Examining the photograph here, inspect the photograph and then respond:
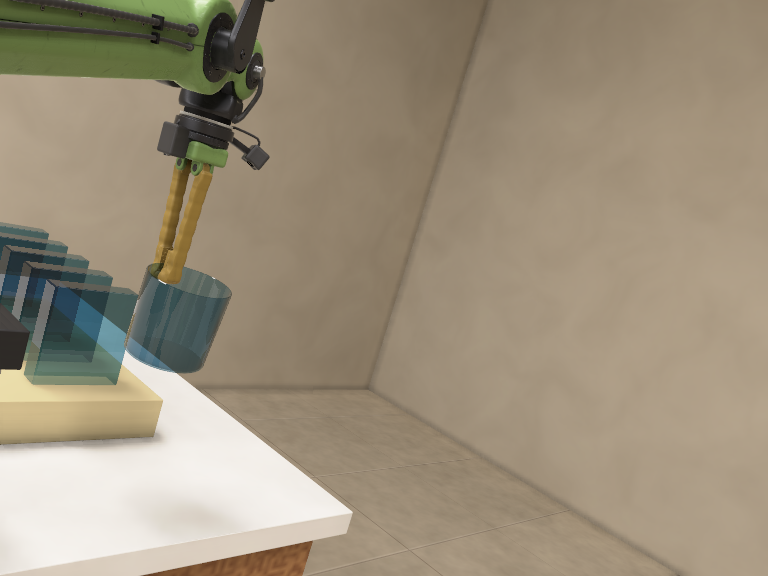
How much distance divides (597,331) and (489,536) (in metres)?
1.249

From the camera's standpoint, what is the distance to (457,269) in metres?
4.403

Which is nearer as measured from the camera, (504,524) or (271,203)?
(504,524)

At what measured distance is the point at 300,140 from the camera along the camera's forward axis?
3.803 meters

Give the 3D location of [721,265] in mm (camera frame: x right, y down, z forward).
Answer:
(1594, -106, 3352)

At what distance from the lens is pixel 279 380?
13.861ft

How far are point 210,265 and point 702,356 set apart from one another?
2.460 meters

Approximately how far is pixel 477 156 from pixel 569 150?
2.062ft

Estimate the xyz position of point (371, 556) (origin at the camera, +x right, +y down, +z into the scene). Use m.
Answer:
(-0.047, 1.001, 2.647)

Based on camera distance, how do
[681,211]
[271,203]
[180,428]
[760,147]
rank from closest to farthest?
[180,428] < [760,147] < [681,211] < [271,203]

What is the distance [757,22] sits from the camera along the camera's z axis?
3360 mm

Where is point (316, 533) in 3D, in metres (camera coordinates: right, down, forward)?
(-0.092, 0.334, 0.966)

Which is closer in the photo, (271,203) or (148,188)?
(148,188)

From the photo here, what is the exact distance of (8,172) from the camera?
286.6cm

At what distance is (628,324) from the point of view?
362.7 centimetres

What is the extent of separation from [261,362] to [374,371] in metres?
0.957

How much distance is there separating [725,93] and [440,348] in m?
2.101

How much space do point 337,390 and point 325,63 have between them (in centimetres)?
202.3

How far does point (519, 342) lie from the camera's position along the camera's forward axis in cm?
404.8

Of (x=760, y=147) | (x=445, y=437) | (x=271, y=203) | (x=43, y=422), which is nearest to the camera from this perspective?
(x=43, y=422)

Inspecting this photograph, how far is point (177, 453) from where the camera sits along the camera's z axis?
102.3 cm

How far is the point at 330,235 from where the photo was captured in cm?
415.5

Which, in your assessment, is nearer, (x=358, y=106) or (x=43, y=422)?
(x=43, y=422)
